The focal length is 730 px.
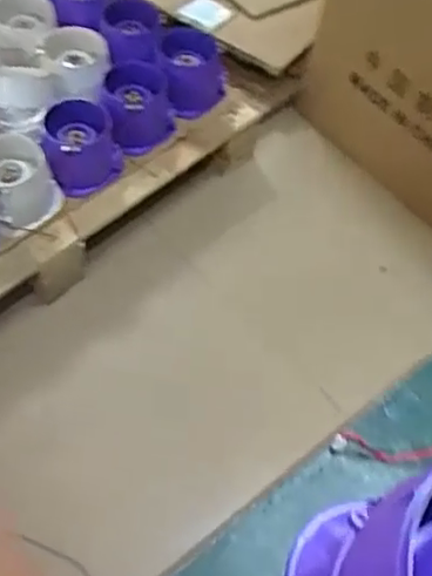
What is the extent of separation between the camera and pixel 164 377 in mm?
1317

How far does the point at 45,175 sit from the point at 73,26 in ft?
1.195

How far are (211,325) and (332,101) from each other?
511 millimetres

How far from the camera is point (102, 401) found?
1306 millimetres

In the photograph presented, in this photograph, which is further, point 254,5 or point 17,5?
point 254,5

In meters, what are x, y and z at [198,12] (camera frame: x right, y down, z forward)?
(-0.039, -0.597, 1.625)

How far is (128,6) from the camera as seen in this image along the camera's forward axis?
4.743 feet

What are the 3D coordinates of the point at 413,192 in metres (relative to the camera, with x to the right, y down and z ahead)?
(0.396, -0.189, 1.499)

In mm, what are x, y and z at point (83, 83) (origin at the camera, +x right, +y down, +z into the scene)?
(-239, -367, 1327)

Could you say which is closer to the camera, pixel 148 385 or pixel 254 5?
pixel 148 385

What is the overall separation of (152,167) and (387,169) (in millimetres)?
507

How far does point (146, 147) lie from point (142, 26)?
26.1 cm

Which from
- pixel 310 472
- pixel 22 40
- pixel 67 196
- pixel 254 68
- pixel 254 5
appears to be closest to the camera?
pixel 310 472

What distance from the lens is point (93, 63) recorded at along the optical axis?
1.341 m

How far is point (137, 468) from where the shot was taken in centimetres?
126.9

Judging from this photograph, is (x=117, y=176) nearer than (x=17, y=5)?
Yes

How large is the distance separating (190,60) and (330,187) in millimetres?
371

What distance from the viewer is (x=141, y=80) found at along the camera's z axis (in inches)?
52.62

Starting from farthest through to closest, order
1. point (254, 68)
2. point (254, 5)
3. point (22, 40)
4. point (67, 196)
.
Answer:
point (254, 5) > point (254, 68) > point (22, 40) > point (67, 196)

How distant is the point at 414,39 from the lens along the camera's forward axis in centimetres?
118.6

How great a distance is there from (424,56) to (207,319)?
0.568m

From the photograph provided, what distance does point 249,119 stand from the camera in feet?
4.707

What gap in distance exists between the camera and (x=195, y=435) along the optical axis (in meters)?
1.276
